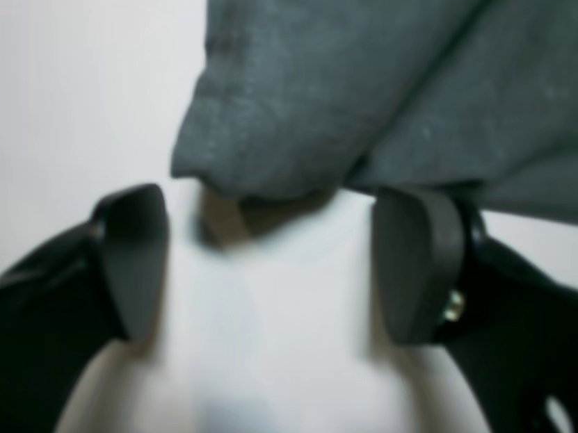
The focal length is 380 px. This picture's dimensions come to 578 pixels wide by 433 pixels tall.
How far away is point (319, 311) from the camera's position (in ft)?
0.399

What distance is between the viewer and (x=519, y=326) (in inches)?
2.58

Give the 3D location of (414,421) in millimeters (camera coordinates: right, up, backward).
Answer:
(39, -64, -117)

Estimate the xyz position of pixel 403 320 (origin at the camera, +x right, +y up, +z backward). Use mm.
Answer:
(26, -24, -86)

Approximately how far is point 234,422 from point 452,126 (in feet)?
0.378

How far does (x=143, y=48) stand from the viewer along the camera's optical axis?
0.428 feet

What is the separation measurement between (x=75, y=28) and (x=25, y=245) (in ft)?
0.263

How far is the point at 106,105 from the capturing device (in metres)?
0.131

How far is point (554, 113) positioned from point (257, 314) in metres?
0.103

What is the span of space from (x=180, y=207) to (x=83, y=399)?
0.255ft

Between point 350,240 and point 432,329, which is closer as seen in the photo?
point 432,329

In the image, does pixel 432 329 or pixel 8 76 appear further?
pixel 8 76

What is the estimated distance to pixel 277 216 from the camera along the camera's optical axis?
125 mm

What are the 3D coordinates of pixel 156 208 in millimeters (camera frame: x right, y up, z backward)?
(-36, 2, -102)

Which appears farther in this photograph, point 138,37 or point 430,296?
point 138,37

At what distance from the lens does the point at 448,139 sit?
0.358ft

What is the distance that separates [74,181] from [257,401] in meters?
0.099

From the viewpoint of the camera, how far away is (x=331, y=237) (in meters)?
0.123

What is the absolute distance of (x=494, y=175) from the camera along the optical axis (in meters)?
0.107

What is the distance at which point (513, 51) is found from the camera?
10.7 cm

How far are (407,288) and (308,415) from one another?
0.063m
